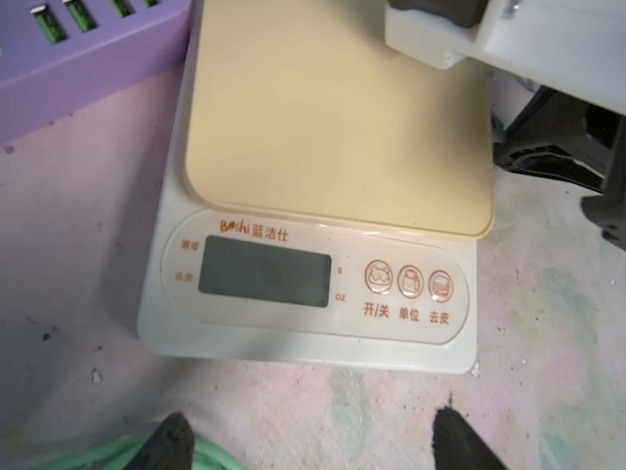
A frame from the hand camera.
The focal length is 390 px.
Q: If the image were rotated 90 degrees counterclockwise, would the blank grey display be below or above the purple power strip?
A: Above.
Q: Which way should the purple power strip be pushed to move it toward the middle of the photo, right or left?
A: Right.
